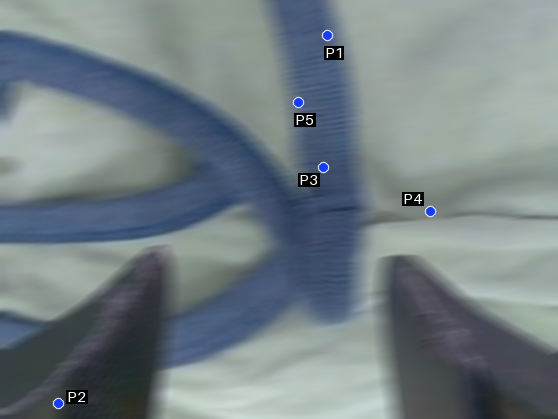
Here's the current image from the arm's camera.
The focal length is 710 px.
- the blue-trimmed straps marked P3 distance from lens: 21.9 cm.
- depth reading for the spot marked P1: 21.4 cm.
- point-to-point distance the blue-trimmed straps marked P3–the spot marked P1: 4.0 cm.
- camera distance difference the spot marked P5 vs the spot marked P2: 14.1 cm.
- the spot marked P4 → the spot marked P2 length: 16.4 cm.
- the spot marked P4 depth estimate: 22.4 cm.
